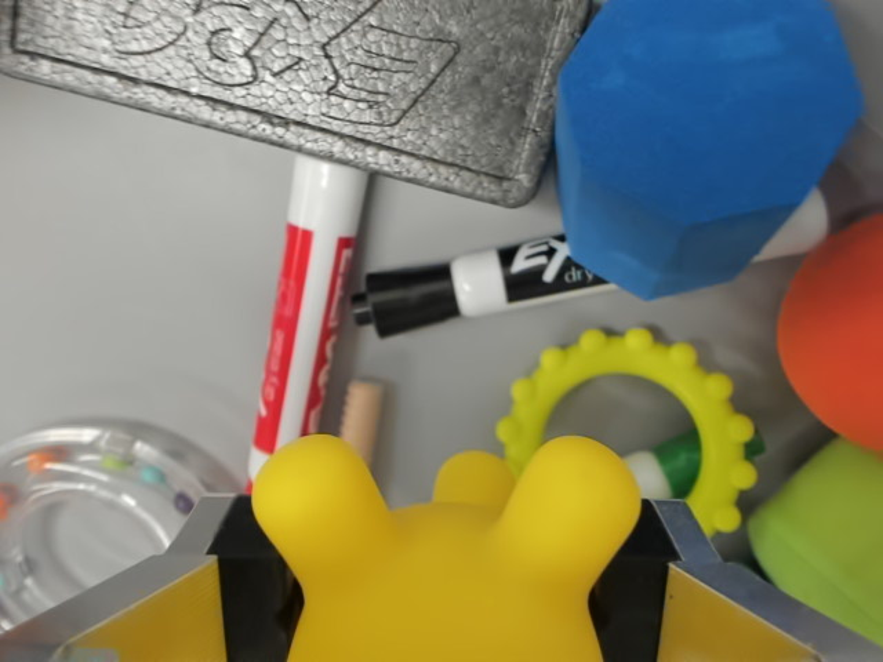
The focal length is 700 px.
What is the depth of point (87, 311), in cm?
19.9
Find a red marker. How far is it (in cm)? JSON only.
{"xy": [306, 317], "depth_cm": 18.2}
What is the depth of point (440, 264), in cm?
18.6
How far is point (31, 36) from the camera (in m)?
0.154
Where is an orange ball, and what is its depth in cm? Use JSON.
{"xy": [835, 345], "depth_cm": 16.0}
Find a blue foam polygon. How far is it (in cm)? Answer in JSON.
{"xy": [697, 131], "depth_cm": 12.9}
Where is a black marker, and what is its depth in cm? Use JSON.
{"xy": [469, 287], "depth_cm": 18.1}
